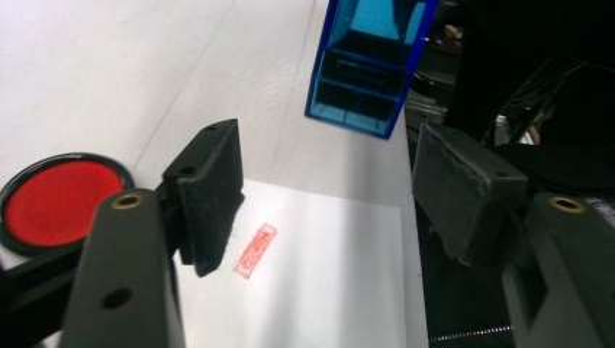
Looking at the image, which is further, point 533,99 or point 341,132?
point 533,99

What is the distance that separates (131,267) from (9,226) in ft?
0.538

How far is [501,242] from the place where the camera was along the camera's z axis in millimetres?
81

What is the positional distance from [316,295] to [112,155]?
0.540 feet

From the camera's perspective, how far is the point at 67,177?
0.185m

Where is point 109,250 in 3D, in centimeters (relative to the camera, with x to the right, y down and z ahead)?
(-3.8, 1.5, 6.0)

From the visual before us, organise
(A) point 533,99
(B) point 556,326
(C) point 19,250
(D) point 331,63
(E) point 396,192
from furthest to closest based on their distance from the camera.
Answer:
(A) point 533,99 → (E) point 396,192 → (C) point 19,250 → (D) point 331,63 → (B) point 556,326

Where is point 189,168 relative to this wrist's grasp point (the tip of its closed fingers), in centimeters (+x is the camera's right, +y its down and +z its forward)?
(-3.5, 0.3, -2.7)

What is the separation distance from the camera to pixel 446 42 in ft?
2.970

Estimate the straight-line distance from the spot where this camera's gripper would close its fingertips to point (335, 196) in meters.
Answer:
0.122

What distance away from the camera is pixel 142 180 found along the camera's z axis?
207 mm

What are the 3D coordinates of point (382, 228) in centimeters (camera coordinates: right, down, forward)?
(5.1, 3.7, 21.7)

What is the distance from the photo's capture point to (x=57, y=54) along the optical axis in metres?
0.262

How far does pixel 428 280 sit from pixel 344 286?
0.203ft

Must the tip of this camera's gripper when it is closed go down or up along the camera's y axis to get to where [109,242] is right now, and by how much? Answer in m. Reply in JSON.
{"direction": "down", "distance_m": 0.018}

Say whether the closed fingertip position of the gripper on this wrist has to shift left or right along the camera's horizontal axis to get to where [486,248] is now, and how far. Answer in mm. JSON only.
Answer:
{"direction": "right", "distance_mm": 43}

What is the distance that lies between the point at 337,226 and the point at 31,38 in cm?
30.3

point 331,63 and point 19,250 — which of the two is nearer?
point 331,63

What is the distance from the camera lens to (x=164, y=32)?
0.307 meters

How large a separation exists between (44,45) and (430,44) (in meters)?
0.873

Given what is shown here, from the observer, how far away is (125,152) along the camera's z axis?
0.712ft

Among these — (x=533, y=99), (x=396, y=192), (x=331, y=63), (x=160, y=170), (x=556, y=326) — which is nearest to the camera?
(x=556, y=326)

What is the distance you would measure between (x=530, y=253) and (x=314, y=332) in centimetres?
12.7

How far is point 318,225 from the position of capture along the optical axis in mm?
210

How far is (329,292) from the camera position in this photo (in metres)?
0.184

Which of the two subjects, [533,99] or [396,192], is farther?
[533,99]

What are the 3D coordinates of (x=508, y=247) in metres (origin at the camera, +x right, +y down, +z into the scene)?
(0.051, 0.018, 0.079)
